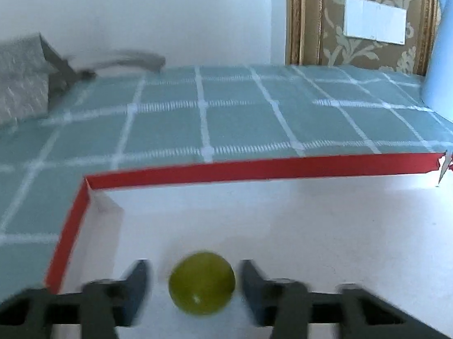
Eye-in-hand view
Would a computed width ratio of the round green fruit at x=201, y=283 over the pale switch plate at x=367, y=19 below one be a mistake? no
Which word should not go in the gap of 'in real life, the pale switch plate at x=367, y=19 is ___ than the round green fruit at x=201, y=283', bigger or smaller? smaller
